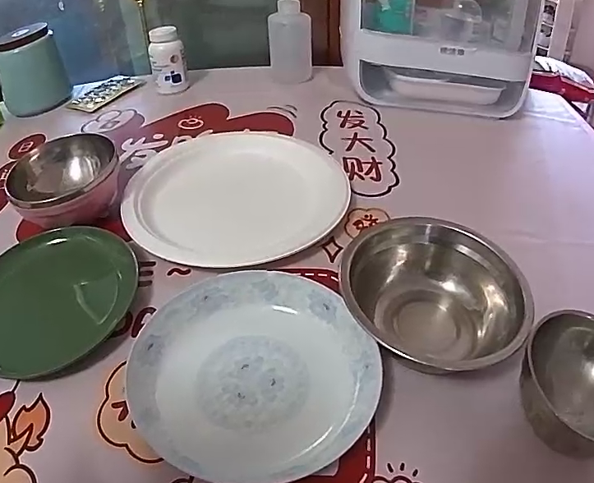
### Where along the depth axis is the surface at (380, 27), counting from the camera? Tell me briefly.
Estimated at 60.7cm.

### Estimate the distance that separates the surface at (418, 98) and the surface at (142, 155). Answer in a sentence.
It's about 36.8cm.

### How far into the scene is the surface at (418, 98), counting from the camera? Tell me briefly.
Roughly 66.4cm from the viewpoint.

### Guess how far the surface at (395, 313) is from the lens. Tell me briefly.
Somewhere near 40.5cm.

